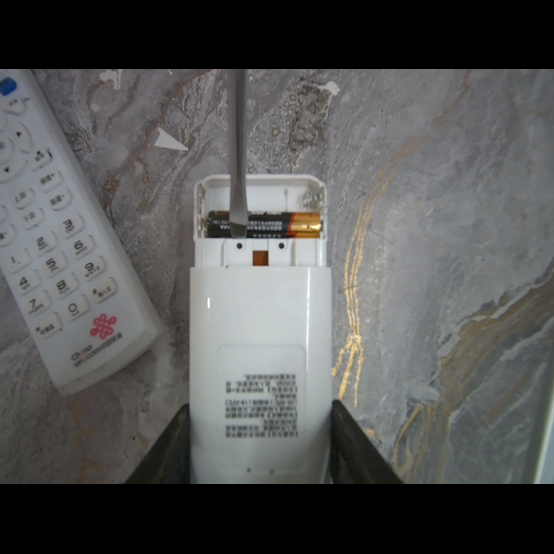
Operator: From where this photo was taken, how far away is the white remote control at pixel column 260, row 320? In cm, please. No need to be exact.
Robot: 8 cm
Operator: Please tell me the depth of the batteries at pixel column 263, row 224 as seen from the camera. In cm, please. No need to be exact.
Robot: 9 cm
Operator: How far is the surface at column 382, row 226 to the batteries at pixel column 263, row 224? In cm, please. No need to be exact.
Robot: 7 cm
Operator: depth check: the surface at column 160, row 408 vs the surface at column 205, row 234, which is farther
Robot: The surface at column 160, row 408
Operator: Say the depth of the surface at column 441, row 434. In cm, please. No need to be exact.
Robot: 12 cm
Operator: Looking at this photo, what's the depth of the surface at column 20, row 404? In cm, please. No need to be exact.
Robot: 11 cm
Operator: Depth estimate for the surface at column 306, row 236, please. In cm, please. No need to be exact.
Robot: 9 cm
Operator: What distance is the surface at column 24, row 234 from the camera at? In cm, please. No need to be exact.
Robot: 10 cm
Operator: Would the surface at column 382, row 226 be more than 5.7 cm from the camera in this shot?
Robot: Yes
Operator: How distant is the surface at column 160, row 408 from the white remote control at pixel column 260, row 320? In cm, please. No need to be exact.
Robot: 8 cm
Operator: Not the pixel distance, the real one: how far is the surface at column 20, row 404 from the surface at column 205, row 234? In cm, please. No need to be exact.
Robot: 13 cm
